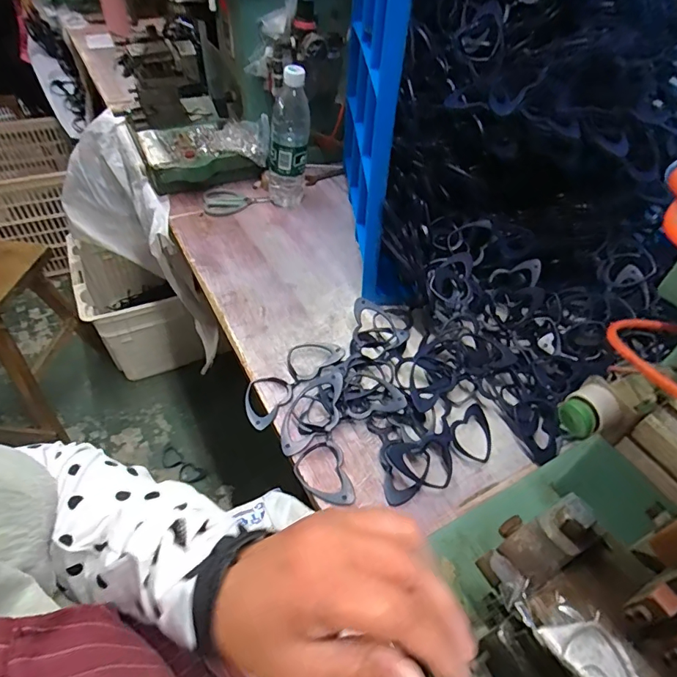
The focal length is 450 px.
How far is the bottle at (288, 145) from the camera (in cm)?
78.9
